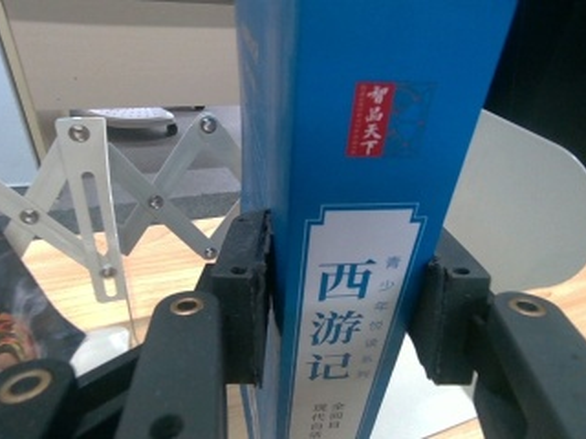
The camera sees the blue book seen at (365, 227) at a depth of 7 centimetres.
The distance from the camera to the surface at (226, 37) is 129 centimetres.
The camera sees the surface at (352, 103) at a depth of 6 centimetres.
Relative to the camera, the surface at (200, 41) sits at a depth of 127 centimetres.
